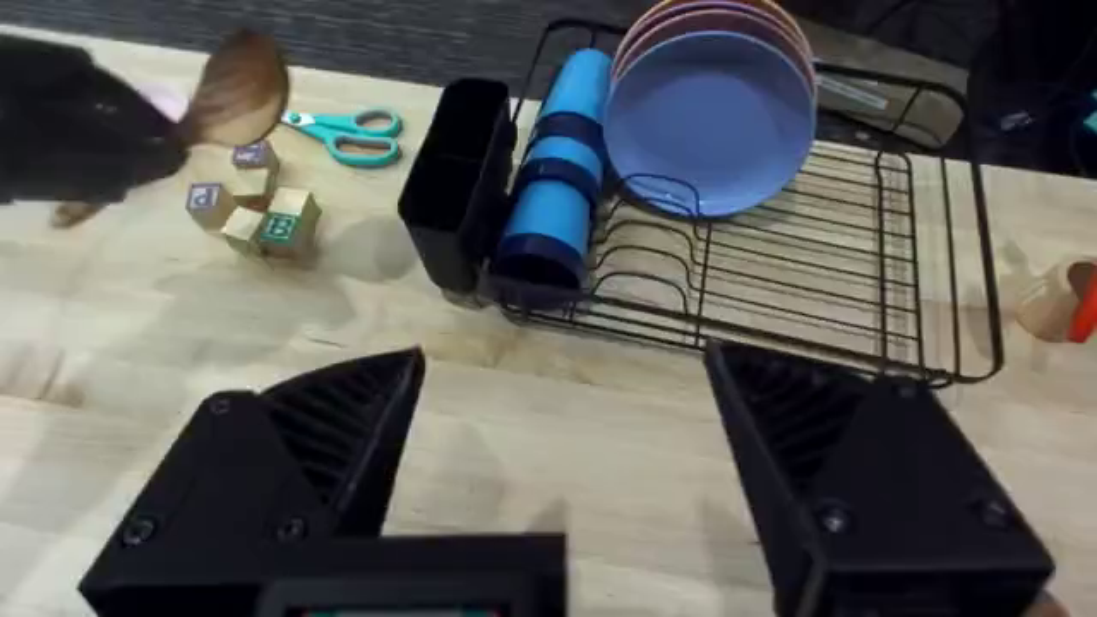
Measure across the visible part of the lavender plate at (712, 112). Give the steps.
Actual span ≈ 17.3 cm
Opposite edges: (605, 124), (815, 124)
Span in pixels = 815 − 605 = 210 px
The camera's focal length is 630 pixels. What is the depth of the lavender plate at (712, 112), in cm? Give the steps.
Distance = focal length × actual span / span in pixels = 630 × 17.3 / 210 = 51.9 cm
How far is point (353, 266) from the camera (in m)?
0.58
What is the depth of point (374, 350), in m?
0.54
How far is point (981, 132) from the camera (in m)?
1.82
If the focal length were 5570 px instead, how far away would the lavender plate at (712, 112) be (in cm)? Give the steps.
Distance = focal length × actual span / span in pixels = 5570 × 17.3 / 210 = 458.9 cm
